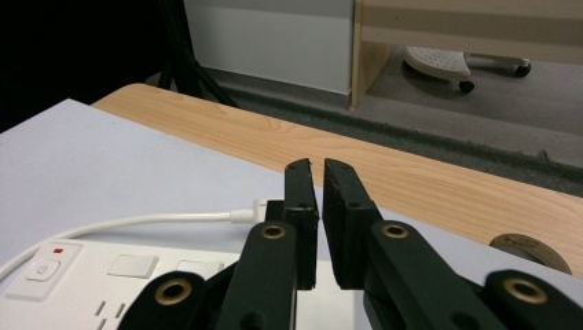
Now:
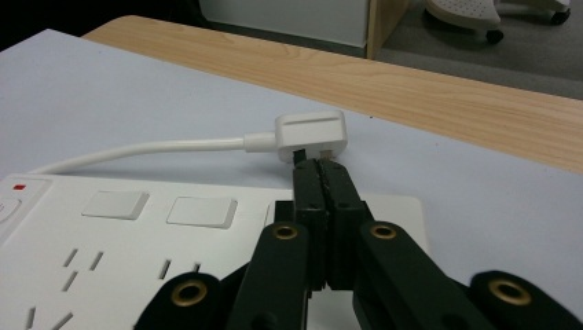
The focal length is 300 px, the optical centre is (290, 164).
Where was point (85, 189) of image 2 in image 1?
[109, 252]
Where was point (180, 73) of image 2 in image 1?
[181, 146]
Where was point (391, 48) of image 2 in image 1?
[373, 95]
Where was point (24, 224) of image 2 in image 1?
[63, 282]
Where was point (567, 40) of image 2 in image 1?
[529, 91]
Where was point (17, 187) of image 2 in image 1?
[56, 251]
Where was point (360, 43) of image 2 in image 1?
[345, 91]
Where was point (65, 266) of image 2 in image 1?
[96, 314]
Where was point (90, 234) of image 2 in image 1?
[114, 290]
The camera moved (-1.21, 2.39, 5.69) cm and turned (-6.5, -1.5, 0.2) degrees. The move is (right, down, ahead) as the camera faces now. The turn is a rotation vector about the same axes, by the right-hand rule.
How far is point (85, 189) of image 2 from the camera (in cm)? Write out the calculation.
Same point in image 1: (109, 252)
Lens distortion: small
Without the rotation = (109, 252) rotated by (6.5, 1.5, -0.2) degrees = (124, 216)
Shift in x = 124 - 85 = 39 px
Pixels from centre = 124 - 290 = -166 px
Depth = (focal length * move right - pixels from centre * move ahead) / shift = (300 * (-1.21) - (-166) * 5.69) / 39 = (-363 - (-944.54)) / 39 = 581.54 / 39 = 14.9 cm
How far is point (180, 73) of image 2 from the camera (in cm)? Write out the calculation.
Same point in image 1: (181, 146)
Lens distortion: small
Without the rotation = (181, 146) rotated by (6.5, 1.5, -0.2) degrees = (188, 112)
Shift in y = 112 - 73 = 39 px
Pixels from centre = 112 - 164 = -52 px
Depth = (focal length * move down - pixels from centre * move ahead) / shift = (300 * 2.39 - (-52) * 5.69) / 39 = (717 - (-295.88)) / 39 = 1012.88 / 39 = 26.0 cm
